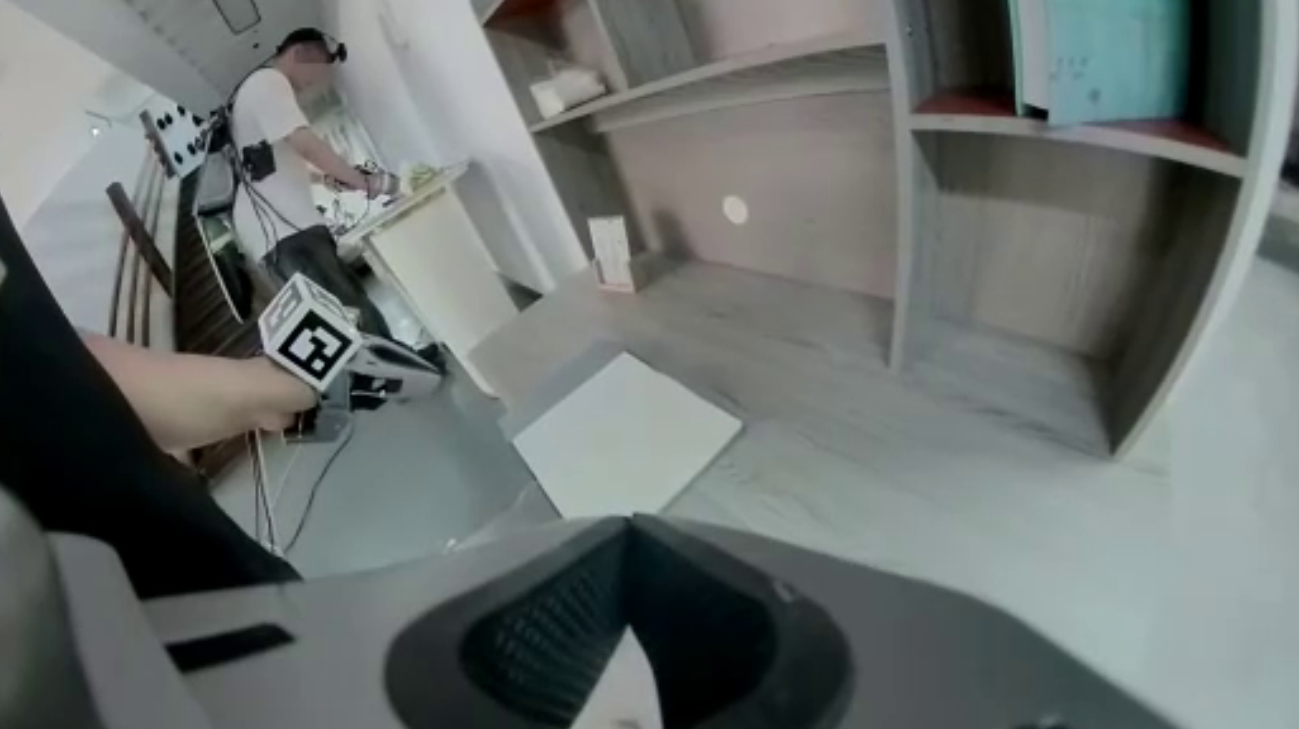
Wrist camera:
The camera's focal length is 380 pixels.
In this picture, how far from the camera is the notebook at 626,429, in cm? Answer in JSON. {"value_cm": 46.2}
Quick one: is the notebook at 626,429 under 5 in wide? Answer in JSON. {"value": false}
